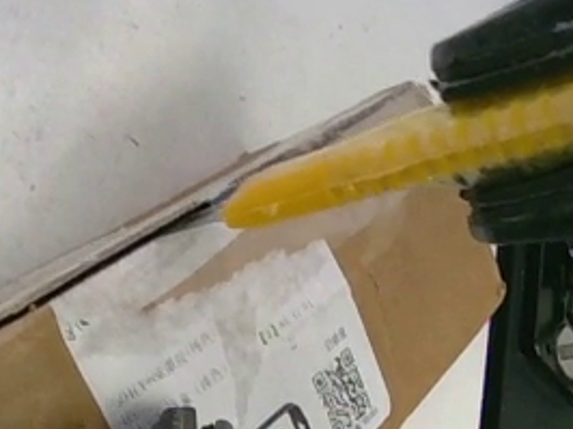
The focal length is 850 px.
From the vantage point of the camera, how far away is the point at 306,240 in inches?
7.19

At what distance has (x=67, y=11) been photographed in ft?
0.835

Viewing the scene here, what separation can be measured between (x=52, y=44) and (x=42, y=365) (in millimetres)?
140

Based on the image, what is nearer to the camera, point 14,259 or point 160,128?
point 14,259

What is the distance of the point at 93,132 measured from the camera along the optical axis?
0.822 ft

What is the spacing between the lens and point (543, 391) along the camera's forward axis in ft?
1.472

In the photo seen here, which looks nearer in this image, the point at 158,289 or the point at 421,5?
the point at 158,289

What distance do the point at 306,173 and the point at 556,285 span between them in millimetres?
366

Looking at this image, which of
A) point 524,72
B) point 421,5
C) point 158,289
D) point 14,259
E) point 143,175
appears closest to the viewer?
point 524,72

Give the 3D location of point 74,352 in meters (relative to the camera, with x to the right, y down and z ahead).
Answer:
(-0.035, 0.022, 0.134)

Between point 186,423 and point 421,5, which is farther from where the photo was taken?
point 421,5

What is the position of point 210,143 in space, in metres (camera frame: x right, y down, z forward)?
(-0.026, -0.023, 0.289)

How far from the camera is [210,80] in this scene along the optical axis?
297 millimetres

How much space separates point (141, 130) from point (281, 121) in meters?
0.072

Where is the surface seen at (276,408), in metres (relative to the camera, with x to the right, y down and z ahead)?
(-0.002, 0.038, 0.163)

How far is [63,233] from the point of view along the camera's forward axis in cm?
23.2

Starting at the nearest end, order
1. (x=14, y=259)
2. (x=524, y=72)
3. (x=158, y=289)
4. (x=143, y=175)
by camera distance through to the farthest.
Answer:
(x=524, y=72) → (x=158, y=289) → (x=14, y=259) → (x=143, y=175)

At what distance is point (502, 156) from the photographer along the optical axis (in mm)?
123

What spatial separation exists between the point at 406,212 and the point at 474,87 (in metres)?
0.089

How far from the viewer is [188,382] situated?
149 millimetres

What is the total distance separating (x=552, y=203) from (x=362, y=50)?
0.877 feet

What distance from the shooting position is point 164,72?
28.1cm

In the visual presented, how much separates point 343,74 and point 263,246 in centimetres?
20.5
